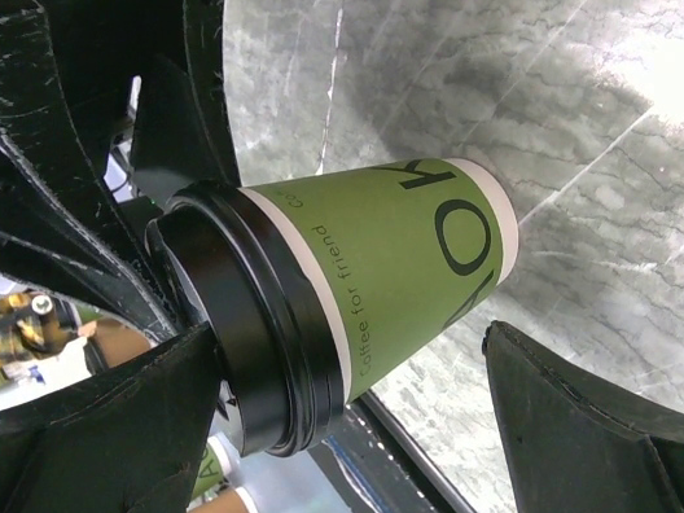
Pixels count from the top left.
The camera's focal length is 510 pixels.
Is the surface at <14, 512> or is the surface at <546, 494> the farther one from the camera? The surface at <546, 494>.
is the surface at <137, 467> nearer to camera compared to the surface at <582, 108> Yes.
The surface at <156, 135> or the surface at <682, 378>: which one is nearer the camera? The surface at <682, 378>.
